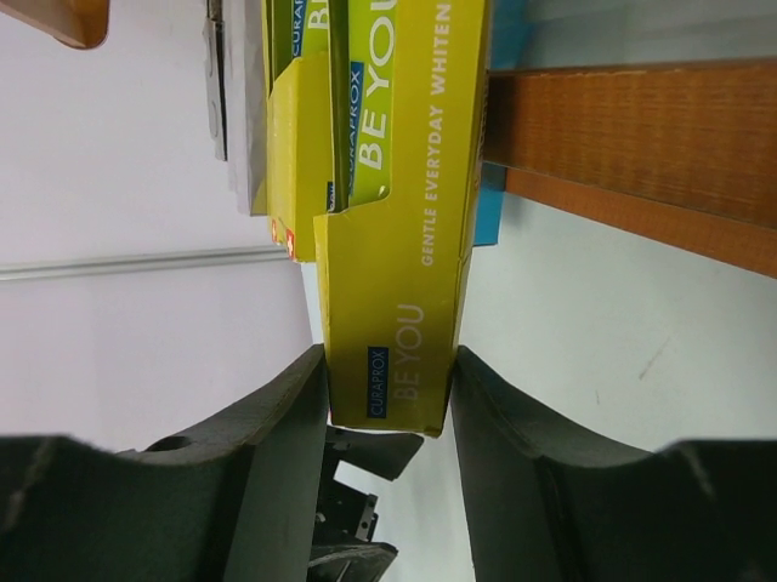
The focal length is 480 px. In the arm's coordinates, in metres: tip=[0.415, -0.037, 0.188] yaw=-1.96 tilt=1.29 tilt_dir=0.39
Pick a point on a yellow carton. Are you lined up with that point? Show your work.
Yellow carton: pixel (392, 255)
Spot straight below the gripper: (729, 312)
Offset right in the image ≈ 0.032 m (as if seen from straight overhead; perspective puts the point's pixel left of the landing spot)
Offset up in the image ≈ 0.032 m
Image right, in the arm's axes = (cos(yaw), sin(yaw)) = (cos(-1.96), sin(-1.96)) = (-0.379, -0.925)
Image up, in the arm's axes = (-sin(yaw), cos(yaw)) = (0.925, -0.379)
Move = offset right × image right + offset up × image up = 0.032 × (-0.379, -0.925) + 0.032 × (0.925, -0.379) = (0.017, -0.042) m
Goal = tip + move = (0.415, -0.037) + (0.017, -0.042) = (0.432, -0.079) m
Distance to move = √(0.017² + (-0.042)²) = 0.045 m
Lined up (within 0.02 m)? 0.045 ≥ 0.02, so no
